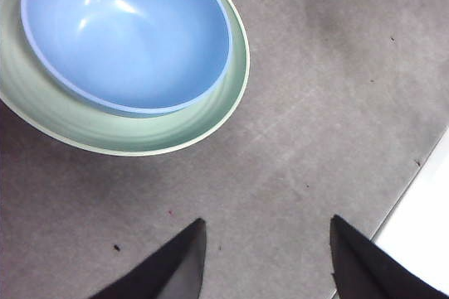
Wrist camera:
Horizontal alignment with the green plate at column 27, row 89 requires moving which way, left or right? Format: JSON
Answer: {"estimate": "left"}
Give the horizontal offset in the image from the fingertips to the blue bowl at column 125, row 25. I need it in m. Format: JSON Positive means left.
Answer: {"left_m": 0.123}
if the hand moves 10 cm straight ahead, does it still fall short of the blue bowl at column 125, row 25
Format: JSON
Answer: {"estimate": true}
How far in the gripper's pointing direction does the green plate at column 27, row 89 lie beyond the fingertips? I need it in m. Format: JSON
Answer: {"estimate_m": 0.149}
